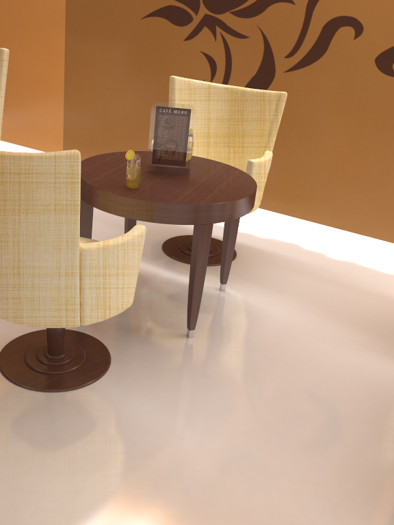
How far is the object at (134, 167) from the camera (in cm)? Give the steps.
Edge pixels: (132, 150), (133, 188)
Actual span ≈ 16.8 cm
Span in the image = √((133 − 132)² + (188 − 150)²) = 38 px
Focal length ≈ 610 px
Depth = focal length × actual span / span in the image = 610 × 16.8 / 38 = 269.7 cm
